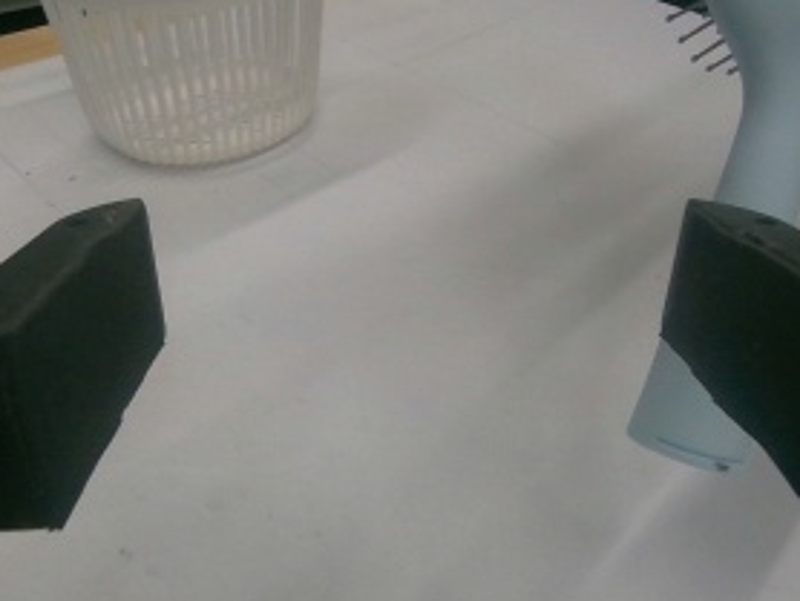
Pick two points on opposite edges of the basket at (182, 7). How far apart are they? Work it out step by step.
Real size ≈ 12.2 cm
Edges: (61, 46), (317, 46)
Size in pixels = 317 − 61 = 256 px
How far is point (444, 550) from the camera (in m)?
0.191
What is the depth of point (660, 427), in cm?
16.3
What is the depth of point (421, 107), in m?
0.391
